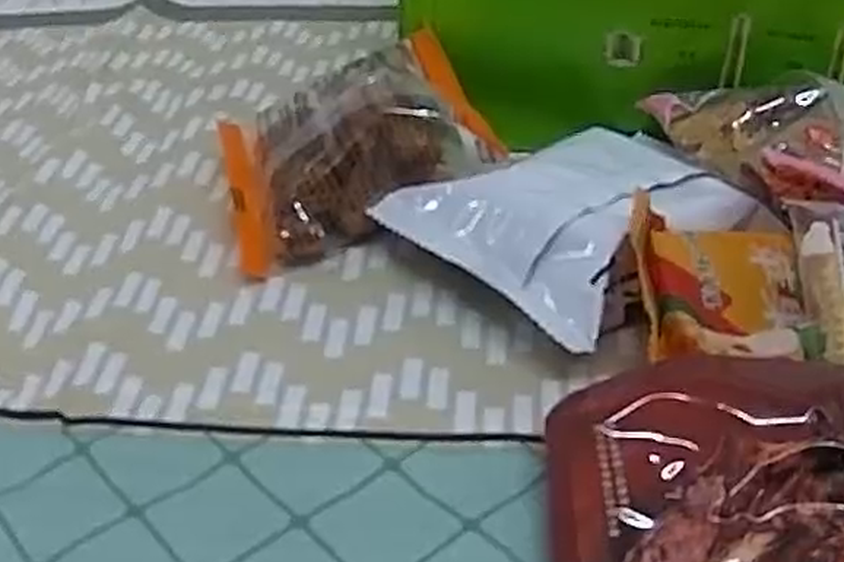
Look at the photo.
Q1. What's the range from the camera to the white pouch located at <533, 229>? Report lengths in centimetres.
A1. Approximately 28.2 centimetres.

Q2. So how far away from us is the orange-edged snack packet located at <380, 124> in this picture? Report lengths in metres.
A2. Approximately 0.297 metres.

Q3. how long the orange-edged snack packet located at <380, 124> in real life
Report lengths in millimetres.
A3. Approximately 77 millimetres.

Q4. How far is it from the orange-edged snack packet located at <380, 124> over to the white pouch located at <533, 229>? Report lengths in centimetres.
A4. Approximately 5.5 centimetres.

